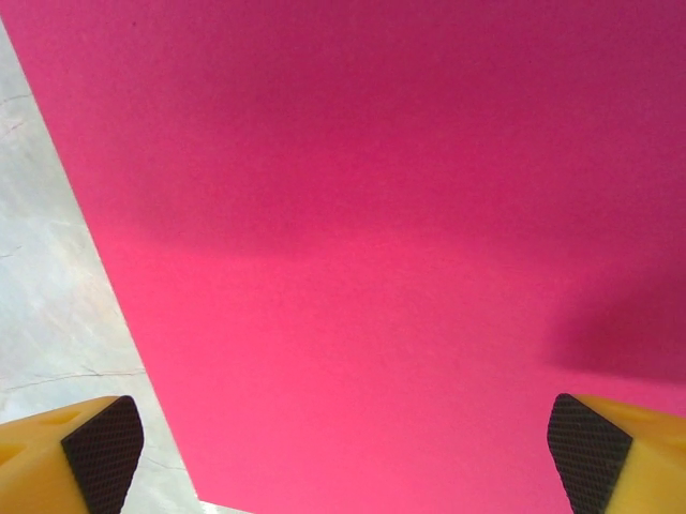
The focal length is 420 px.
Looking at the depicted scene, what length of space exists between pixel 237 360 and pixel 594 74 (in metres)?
0.119

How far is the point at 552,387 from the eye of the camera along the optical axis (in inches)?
4.15

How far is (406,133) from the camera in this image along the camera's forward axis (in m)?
0.088

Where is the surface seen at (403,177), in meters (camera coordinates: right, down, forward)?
(0.014, -0.018, 0.093)

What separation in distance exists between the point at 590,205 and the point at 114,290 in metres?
0.137

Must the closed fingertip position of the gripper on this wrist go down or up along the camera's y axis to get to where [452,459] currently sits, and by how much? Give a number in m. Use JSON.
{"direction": "down", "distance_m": 0.026}

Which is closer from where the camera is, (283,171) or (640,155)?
(640,155)

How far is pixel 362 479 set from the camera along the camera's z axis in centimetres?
14.4

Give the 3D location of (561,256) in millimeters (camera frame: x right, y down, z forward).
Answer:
(48, 0, 90)

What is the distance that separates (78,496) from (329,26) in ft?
0.326

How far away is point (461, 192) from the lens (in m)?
0.090

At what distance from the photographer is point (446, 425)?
0.399ft

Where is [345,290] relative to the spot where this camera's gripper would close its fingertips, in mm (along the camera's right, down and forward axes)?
(1, -27, 18)

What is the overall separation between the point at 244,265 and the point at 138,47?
0.058 meters

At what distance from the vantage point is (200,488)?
0.178 metres

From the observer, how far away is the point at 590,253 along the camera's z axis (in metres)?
0.088

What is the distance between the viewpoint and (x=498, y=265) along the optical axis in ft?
0.313

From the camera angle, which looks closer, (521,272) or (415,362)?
(521,272)

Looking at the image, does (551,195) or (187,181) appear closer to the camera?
(551,195)

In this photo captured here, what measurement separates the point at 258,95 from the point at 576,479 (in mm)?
104

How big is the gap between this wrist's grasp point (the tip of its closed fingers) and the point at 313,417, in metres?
0.048

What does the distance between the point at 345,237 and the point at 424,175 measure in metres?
0.025

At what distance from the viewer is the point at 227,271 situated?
11.9 centimetres

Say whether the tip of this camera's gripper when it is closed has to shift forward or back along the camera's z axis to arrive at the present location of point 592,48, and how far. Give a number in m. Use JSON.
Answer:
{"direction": "back", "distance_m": 0.020}

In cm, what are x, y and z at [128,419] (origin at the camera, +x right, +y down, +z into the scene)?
(-4.5, 3.5, 9.0)
